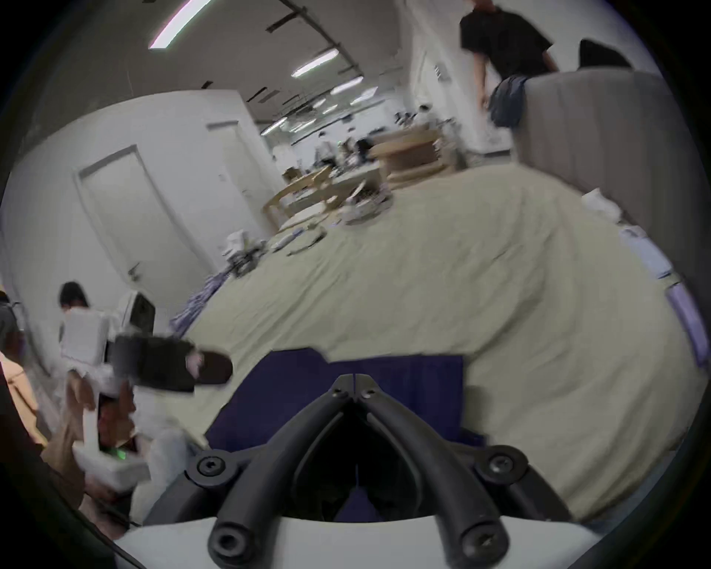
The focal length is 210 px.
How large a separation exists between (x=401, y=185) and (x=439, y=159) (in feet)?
1.216

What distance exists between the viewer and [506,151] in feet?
7.893

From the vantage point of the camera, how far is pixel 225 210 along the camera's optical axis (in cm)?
235.1

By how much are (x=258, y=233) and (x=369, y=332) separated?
3051mm

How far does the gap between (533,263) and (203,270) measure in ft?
8.865

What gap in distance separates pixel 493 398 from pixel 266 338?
45.9cm

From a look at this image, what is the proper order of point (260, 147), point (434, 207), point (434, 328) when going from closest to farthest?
1. point (434, 328)
2. point (434, 207)
3. point (260, 147)

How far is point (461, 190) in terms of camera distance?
2.197 ft

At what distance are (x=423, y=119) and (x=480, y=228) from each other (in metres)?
4.347

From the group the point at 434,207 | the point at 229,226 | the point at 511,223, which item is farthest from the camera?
the point at 229,226

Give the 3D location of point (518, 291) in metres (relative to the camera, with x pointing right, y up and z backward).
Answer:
(0.257, -0.010, -0.269)

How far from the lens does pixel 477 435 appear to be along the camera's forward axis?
0.161 meters

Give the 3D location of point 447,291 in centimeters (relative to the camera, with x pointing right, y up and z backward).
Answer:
(15.7, -1.1, -34.1)

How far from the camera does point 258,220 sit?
9.558ft

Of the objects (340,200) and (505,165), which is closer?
(505,165)

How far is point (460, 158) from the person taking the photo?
5.103ft

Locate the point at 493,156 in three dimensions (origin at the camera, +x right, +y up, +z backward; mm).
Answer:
(2279, 2118, -2568)

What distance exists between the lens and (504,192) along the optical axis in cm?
53.2

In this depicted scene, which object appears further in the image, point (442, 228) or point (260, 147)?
point (260, 147)

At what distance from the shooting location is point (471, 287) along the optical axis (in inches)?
12.70

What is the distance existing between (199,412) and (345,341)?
0.398 metres

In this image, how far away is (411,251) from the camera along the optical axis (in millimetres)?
481
